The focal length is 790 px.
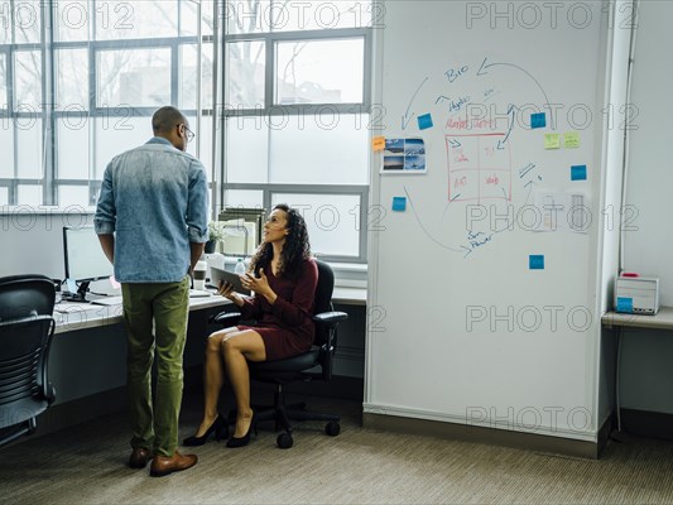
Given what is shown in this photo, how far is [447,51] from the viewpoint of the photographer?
3.54 m

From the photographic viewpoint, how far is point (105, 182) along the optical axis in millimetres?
3069

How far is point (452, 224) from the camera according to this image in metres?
3.57

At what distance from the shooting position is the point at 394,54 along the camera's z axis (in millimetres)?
3638

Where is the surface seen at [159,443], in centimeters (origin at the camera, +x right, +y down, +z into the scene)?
(-70, 75, 312)

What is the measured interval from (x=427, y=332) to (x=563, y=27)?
146 centimetres

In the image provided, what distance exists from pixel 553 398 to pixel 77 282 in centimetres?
216

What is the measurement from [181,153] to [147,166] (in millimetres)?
149

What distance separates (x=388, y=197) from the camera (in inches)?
145

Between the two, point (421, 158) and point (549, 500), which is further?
point (421, 158)

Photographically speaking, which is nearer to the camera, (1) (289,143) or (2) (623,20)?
(2) (623,20)

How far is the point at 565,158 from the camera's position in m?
3.38

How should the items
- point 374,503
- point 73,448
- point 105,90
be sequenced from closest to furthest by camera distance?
1. point 374,503
2. point 73,448
3. point 105,90

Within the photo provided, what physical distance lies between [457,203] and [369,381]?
948 mm

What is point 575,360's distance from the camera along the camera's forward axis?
134 inches

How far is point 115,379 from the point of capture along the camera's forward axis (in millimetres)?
4056

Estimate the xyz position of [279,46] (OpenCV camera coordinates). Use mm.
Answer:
(-328, -1190, 4559)

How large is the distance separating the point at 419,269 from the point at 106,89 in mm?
2109

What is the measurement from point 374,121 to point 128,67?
5.49 ft

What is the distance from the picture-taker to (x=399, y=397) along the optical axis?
3.73 metres

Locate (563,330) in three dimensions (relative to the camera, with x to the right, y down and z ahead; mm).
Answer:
(982, 336, 3415)

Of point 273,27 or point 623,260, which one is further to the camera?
point 273,27

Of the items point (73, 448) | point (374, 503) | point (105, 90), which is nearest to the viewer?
point (374, 503)
